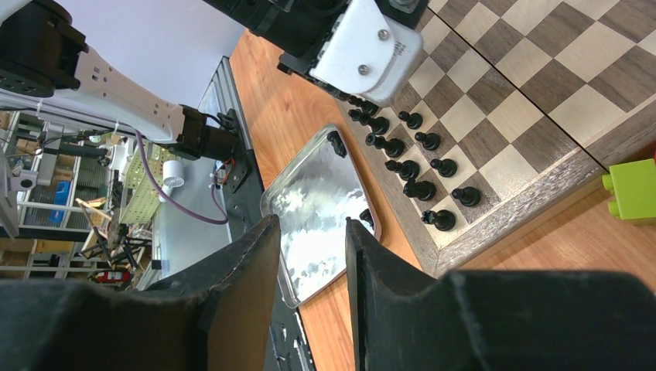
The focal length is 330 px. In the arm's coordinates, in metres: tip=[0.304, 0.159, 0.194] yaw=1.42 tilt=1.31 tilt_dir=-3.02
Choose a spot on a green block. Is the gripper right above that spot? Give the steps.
Green block: pixel (630, 182)
Where the gripper would land: (469, 250)
Gap right in the picture ≈ 0.101 m
Gap up in the picture ≈ 0.027 m
Picture right, in the arm's axes = (cos(yaw), sin(yaw)) = (cos(1.42), sin(1.42)) = (0.150, 0.989)
Picture up, in the arm's axes = (-sin(yaw), cos(yaw)) = (-0.989, 0.150)
Move = gap right × picture right + gap up × picture up = 0.101 × (0.150, 0.989) + 0.027 × (-0.989, 0.150) = (-0.012, 0.104) m
New position = tip + move = (0.304, 0.159) + (-0.012, 0.104) = (0.292, 0.263) m
Length of the move = √((-0.012)² + 0.104²) = 0.105 m
Lined up (within 0.02 m)? 0.105 ≥ 0.02, so no
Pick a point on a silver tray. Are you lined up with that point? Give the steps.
Silver tray: pixel (315, 195)
Where the gripper would land: (469, 250)
Gap right in the picture ≈ -0.205 m
Gap up in the picture ≈ 0.093 m
Picture right, in the arm's axes = (cos(yaw), sin(yaw)) = (cos(1.42), sin(1.42)) = (0.150, 0.989)
Picture up, in the arm's axes = (-sin(yaw), cos(yaw)) = (-0.989, 0.150)
Move = gap right × picture right + gap up × picture up = -0.205 × (0.150, 0.989) + 0.093 × (-0.989, 0.150) = (-0.123, -0.189) m
New position = tip + move = (0.304, 0.159) + (-0.123, -0.189) = (0.181, -0.030) m
Length of the move = √((-0.123)² + (-0.189)²) = 0.225 m
Lined up (within 0.02 m)? 0.225 ≥ 0.02, so no
